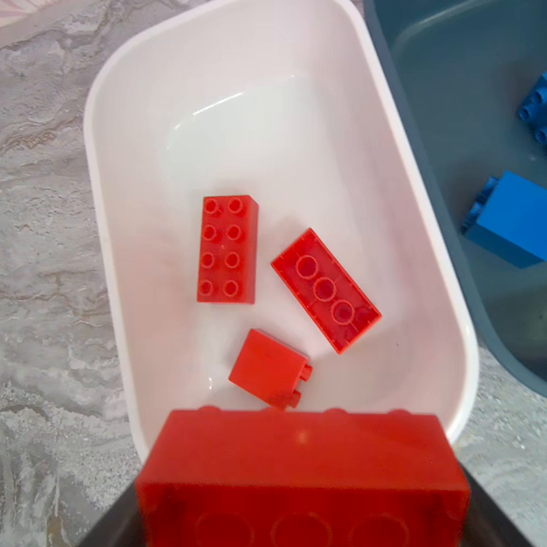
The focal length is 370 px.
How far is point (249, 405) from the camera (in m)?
0.23
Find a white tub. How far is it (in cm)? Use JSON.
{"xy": [241, 100], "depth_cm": 25.9}
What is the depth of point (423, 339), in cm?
21.0
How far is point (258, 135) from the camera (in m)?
0.26
